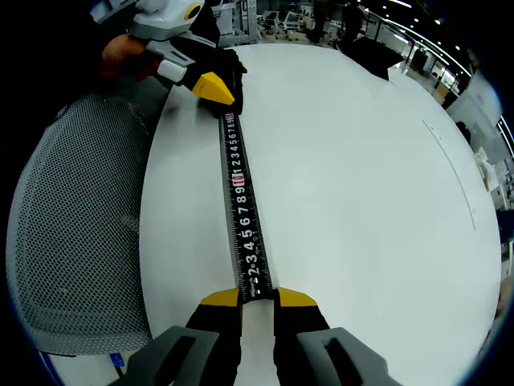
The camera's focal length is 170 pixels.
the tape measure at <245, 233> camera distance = 4.8 in.
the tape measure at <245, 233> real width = 0.9 in.
